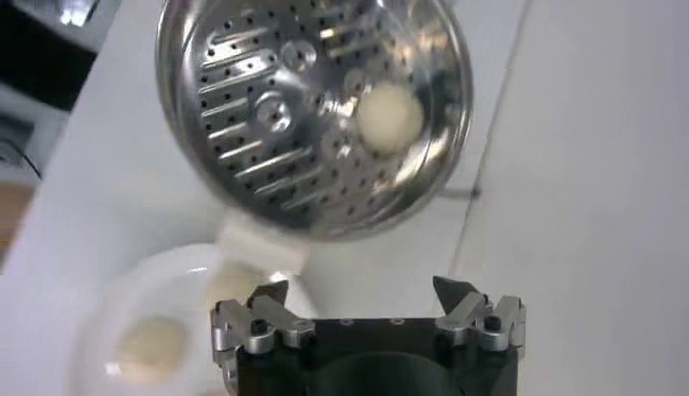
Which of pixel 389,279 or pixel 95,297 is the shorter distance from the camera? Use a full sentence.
Looking at pixel 389,279 and pixel 95,297, the camera sits closer to pixel 95,297.
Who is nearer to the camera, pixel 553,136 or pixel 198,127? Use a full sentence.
Between pixel 553,136 and pixel 198,127, the one closer to the camera is pixel 198,127.
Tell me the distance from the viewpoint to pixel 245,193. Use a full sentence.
Measured from the camera, pixel 245,193 is 36.9cm away.
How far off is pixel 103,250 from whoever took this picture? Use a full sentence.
From the viewpoint of this photo, pixel 103,250 is 46.0cm away.
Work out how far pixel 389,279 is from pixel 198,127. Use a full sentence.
The Euclidean distance from pixel 389,279 to pixel 198,127 measures 35.4cm.
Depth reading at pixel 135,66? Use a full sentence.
Relative to the camera, pixel 135,66 sits at a depth of 48.3cm.
